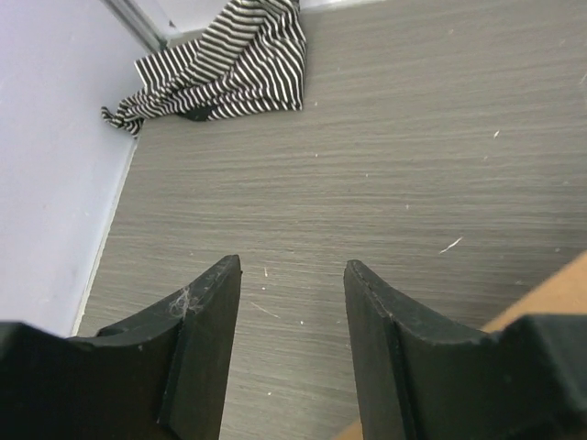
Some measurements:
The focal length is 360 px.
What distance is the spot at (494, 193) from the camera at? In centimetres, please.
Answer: 33.3
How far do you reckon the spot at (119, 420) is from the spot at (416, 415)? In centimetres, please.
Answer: 5.2
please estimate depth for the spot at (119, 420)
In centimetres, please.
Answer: 5.6
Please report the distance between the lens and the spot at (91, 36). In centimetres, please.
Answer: 51.1
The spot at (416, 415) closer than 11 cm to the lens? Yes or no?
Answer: yes
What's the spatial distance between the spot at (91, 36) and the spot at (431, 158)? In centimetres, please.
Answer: 49.9
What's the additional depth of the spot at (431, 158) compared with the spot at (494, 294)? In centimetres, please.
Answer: 6.1
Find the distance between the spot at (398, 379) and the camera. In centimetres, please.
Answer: 7.2
